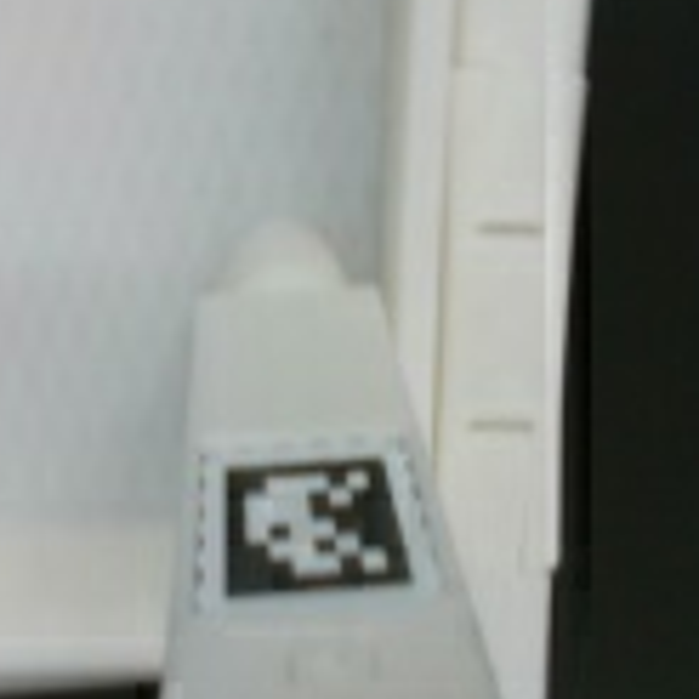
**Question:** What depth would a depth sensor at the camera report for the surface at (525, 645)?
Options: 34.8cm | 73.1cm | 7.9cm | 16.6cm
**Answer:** 16.6cm

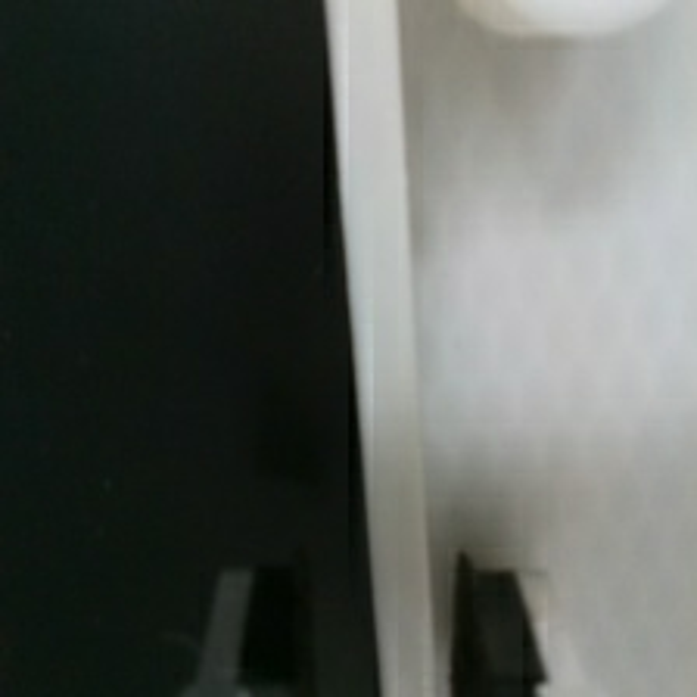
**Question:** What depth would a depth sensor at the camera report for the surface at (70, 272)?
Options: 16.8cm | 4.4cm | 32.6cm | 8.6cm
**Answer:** 8.6cm

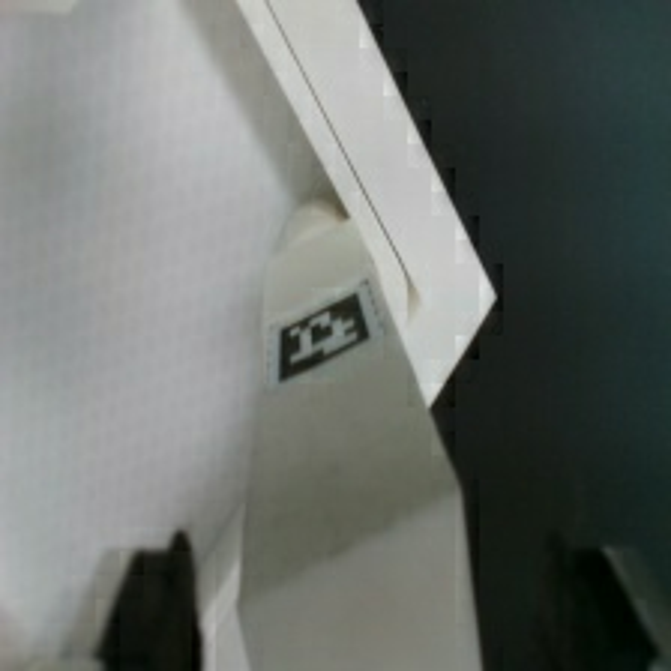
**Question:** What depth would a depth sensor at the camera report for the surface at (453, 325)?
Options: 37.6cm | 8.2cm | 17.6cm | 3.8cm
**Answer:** 17.6cm

